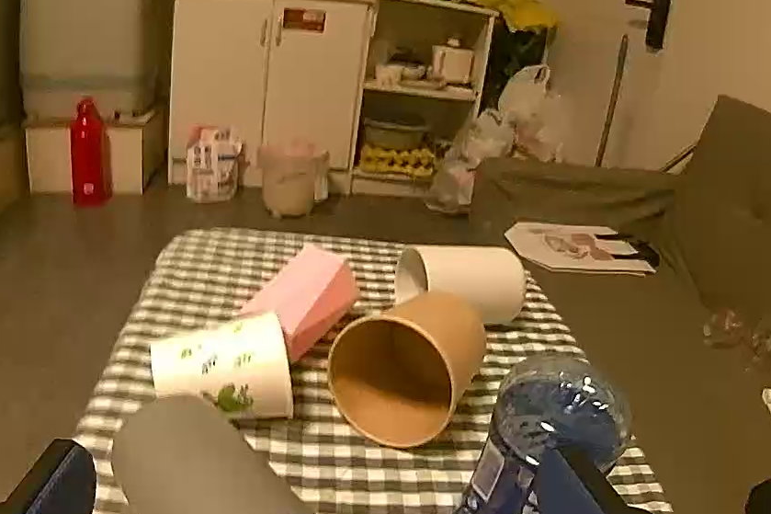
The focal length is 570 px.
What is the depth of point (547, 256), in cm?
113.0
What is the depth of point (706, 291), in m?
1.039
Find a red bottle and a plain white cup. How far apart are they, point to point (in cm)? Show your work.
Red bottle: at (87, 134), depth ≈ 180.4 cm
Plain white cup: at (485, 276), depth ≈ 46.0 cm
Gap in the image plane ≈ 106.8 cm
Depth gap = 180.4 - 46.0 = 134.4 cm
Distance = √(gap in the image plane² + depth gap²) = √(106.8² + 134.4²) = 171.7 cm
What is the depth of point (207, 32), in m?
1.867
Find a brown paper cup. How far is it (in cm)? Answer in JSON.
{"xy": [404, 367], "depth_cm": 42.3}
